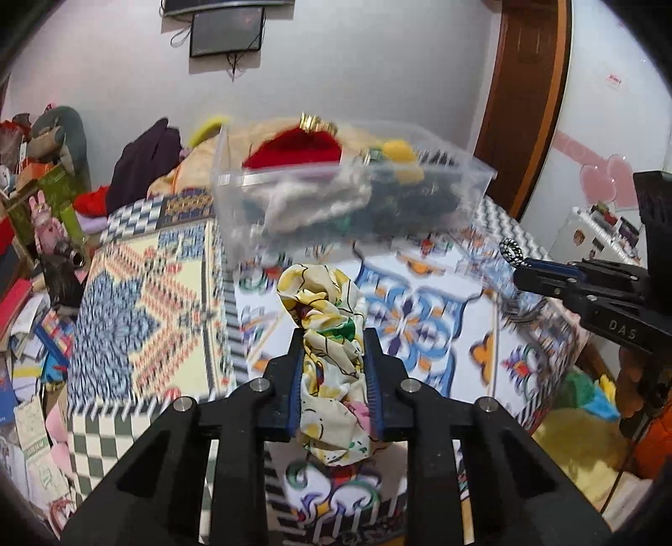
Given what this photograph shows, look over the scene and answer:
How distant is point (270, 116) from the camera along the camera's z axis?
53.15 inches

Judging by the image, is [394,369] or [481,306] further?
[481,306]

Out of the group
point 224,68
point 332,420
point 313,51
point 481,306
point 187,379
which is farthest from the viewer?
point 313,51

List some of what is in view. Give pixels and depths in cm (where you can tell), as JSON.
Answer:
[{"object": "yellow floral scrunchie", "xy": [332, 336], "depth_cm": 10.6}, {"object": "brown door", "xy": [521, 105], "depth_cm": 134.3}, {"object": "clear plastic bin", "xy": [471, 198]}, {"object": "patterned bedcover", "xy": [139, 303], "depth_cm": 15.6}, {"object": "white cabinet", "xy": [597, 235]}]

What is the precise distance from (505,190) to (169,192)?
2.29m

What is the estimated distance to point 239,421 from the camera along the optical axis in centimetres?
6.0

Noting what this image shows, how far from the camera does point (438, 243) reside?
0.785 feet

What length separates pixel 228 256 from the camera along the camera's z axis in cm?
18.3

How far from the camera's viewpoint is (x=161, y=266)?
7.31 inches

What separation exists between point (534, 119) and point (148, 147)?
2.38 metres

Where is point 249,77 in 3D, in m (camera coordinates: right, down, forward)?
(-0.505, -1.125, 1.125)

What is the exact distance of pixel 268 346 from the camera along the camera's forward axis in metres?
0.15

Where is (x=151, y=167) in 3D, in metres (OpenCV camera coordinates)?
(-0.571, -0.319, 0.598)

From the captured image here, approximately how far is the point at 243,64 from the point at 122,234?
144.9 cm

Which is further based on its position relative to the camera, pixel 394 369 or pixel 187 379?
pixel 187 379

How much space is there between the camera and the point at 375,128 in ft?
1.00

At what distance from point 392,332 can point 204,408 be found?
0.412 feet

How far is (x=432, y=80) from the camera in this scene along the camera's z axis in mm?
1481
